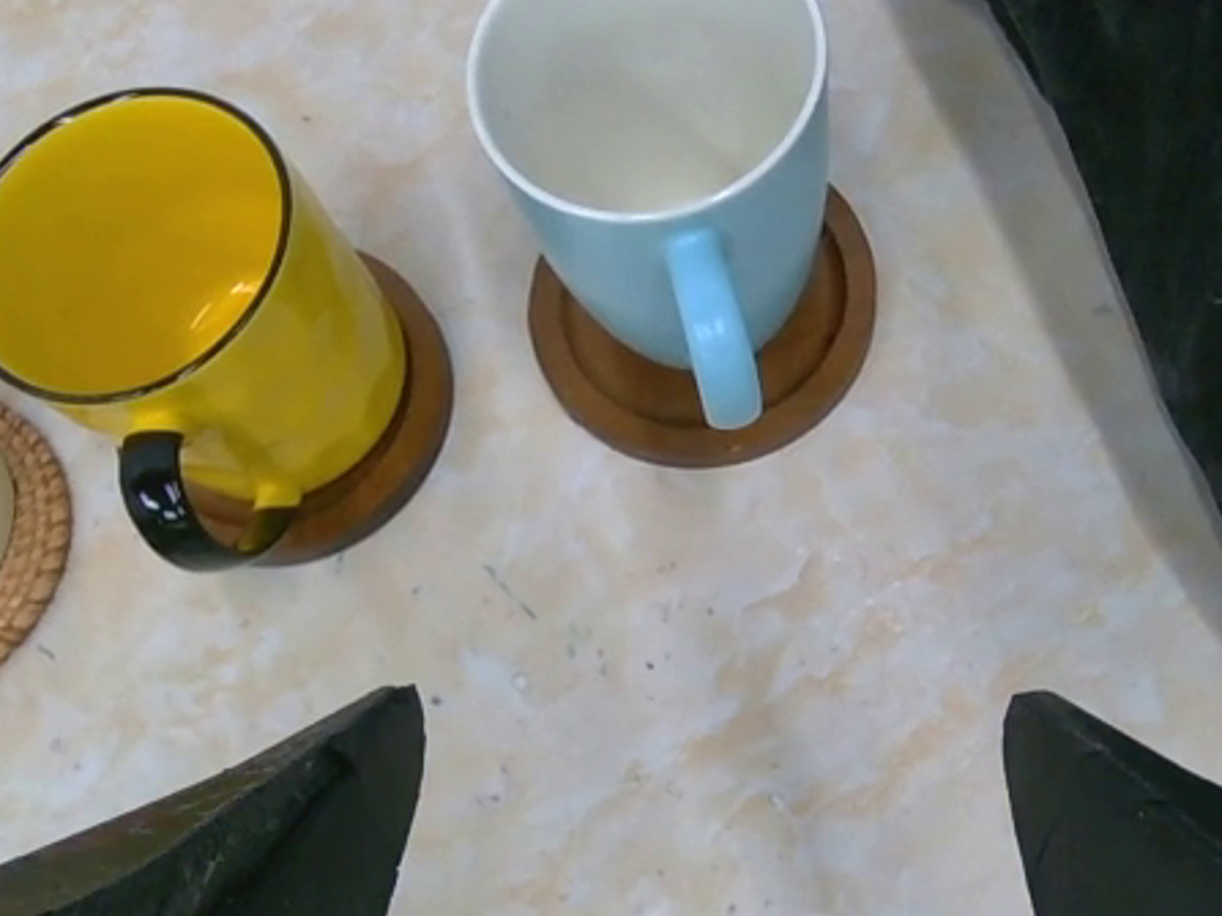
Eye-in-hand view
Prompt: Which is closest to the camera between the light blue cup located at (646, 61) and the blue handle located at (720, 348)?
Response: blue handle

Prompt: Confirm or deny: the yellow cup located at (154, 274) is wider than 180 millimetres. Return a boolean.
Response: false

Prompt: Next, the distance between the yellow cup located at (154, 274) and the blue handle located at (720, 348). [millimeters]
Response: 193

